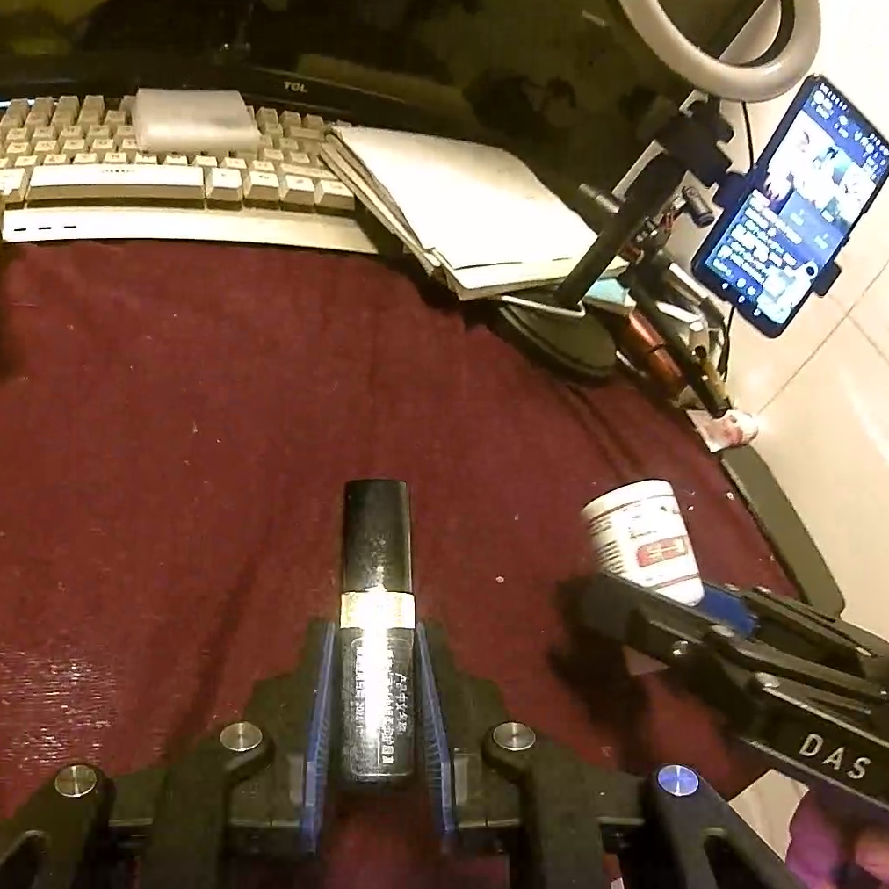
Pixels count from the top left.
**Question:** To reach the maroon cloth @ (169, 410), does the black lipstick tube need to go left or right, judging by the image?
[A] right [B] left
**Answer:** [B] left

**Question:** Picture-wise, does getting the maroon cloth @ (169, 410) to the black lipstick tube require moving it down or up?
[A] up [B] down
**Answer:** [B] down

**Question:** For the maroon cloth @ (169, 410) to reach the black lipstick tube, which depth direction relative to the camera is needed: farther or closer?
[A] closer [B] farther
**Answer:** [A] closer

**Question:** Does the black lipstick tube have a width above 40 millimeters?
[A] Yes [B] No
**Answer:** [B] No

